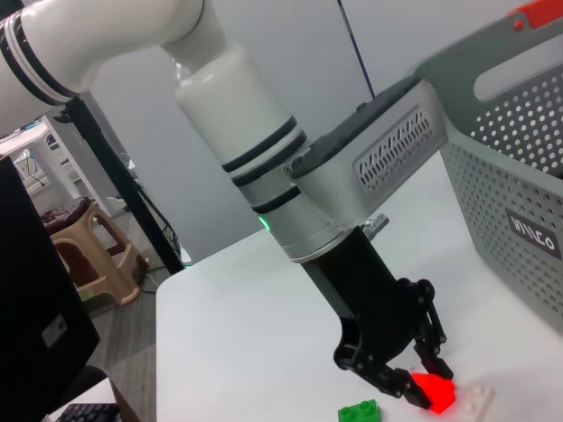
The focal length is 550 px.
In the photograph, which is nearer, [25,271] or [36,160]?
[25,271]

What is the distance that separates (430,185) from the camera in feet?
2.281

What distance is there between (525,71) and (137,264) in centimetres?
216.7

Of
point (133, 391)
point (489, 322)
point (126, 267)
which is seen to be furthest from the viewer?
point (126, 267)

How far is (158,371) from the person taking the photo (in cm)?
60.3

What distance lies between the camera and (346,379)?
47.2 cm

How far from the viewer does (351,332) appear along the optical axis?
14.57 inches

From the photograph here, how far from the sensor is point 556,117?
21.23 inches

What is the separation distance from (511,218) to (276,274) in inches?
13.27

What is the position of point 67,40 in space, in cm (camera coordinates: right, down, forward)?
(-11.7, -9.3, 30.3)

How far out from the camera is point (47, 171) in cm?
393.6

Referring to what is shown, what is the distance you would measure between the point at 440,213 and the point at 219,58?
388 millimetres

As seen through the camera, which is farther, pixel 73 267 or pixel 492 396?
pixel 73 267

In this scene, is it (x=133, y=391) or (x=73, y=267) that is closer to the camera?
(x=133, y=391)

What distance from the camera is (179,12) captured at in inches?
11.98

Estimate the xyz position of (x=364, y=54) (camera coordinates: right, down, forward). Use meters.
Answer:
(0.129, -0.243, 0.854)

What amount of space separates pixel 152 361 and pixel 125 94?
1.434 meters

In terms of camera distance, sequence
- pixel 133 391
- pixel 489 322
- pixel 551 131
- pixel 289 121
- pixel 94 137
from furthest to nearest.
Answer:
pixel 133 391
pixel 94 137
pixel 551 131
pixel 489 322
pixel 289 121

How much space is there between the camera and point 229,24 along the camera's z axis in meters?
0.806

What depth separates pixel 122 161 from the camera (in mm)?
1284

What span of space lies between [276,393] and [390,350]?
6.61 inches

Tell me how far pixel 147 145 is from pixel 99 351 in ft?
5.386

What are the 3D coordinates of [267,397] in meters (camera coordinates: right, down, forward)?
(-0.012, 0.168, 0.496)
